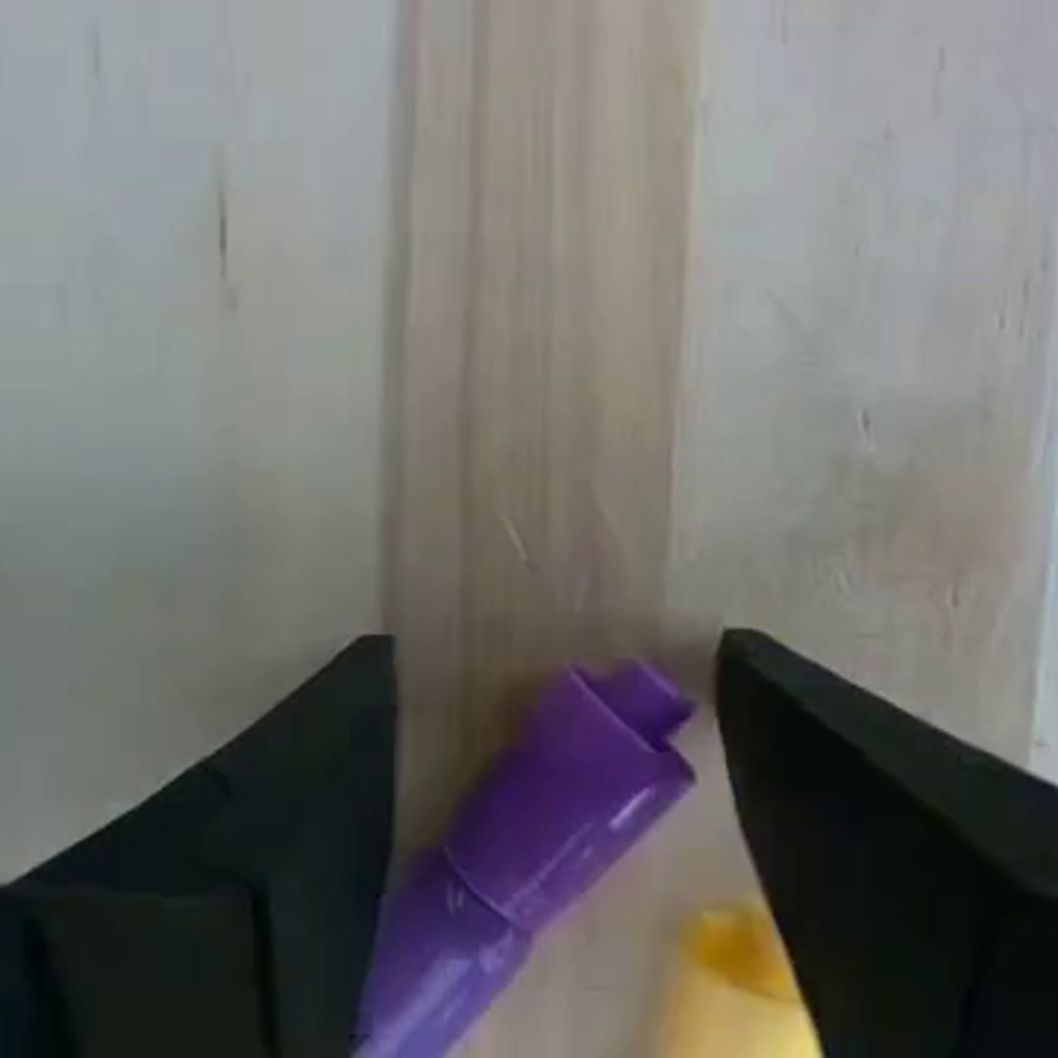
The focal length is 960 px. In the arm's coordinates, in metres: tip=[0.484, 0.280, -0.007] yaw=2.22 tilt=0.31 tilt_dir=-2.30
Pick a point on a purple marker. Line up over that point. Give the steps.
Purple marker: pixel (515, 853)
Spot straight below the gripper: (581, 692)
Offset right in the picture ≈ -0.007 m
Offset up in the picture ≈ -0.014 m
Picture right, in the arm's axes = (cos(yaw), sin(yaw)) = (cos(2.22), sin(2.22)) = (-0.605, 0.797)
Picture up, in the arm's axes = (-sin(yaw), cos(yaw)) = (-0.797, -0.605)
Move = offset right × picture right + offset up × picture up = -0.007 × (-0.605, 0.797) + (-0.014) × (-0.797, -0.605) = (0.015, 0.003) m
New position = tip + move = (0.484, 0.280) + (0.015, 0.003) = (0.499, 0.283) m
Length of the move = √(0.015² + 0.003²) = 0.015 m
Already lined up (within 0.02 m)? 0.015 < 0.02, so yes
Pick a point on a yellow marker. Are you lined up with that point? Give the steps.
Yellow marker: pixel (745, 965)
Spot straight below the gripper: (581, 692)
Offset right in the picture ≈ 0.018 m
Offset up in the picture ≈ -0.029 m
Picture right, in the arm's axes = (cos(yaw), sin(yaw)) = (cos(2.22), sin(2.22)) = (-0.605, 0.797)
Picture up, in the arm's axes = (-sin(yaw), cos(yaw)) = (-0.797, -0.605)
Move = offset right × picture right + offset up × picture up = 0.018 × (-0.605, 0.797) + (-0.029) × (-0.797, -0.605) = (0.012, 0.032) m
New position = tip + move = (0.484, 0.280) + (0.012, 0.032) = (0.496, 0.312) m
Length of the move = √(0.012² + 0.032²) = 0.034 m
Lined up (within 0.02 m)? 0.034 ≥ 0.02, so no
